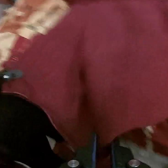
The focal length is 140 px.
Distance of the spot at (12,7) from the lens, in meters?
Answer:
About 0.690 m
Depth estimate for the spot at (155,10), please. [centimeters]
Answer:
About 20.5 cm
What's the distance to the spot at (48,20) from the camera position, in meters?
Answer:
About 0.470 m
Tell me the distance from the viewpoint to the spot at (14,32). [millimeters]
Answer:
About 569 mm
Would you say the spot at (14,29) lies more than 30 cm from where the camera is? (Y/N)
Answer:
Y
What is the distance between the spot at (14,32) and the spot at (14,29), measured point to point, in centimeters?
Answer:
About 2.3 cm
